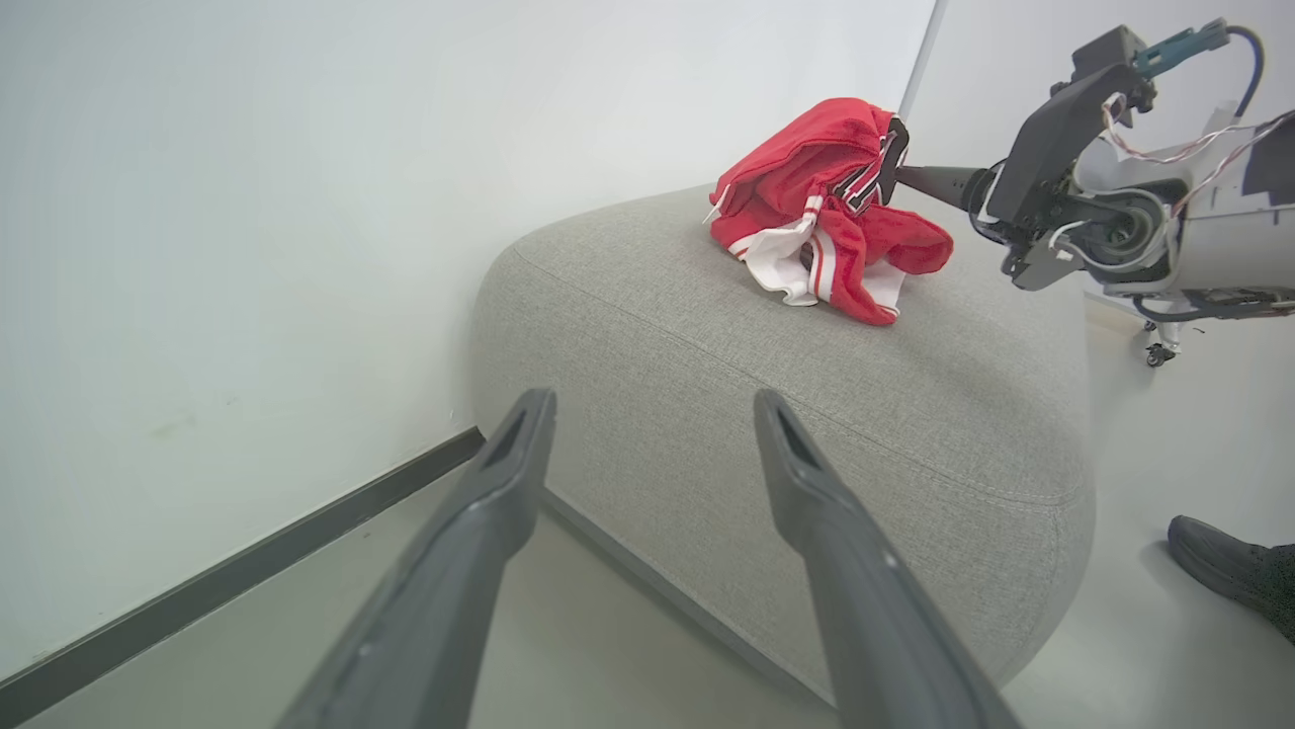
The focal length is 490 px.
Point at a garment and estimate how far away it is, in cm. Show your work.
Location: (802, 195)
Endpoints: (767, 289), (901, 155)
Size in the image = √((901 − 767)² + (289 − 155)²) = 190 px
True size ≈ 14.3 cm
Depth = focal length × true size / size in the image = 490 × 14.3 / 190 = 36.9 cm
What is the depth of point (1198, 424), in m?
1.044
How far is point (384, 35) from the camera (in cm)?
36.9
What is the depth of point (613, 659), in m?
0.496
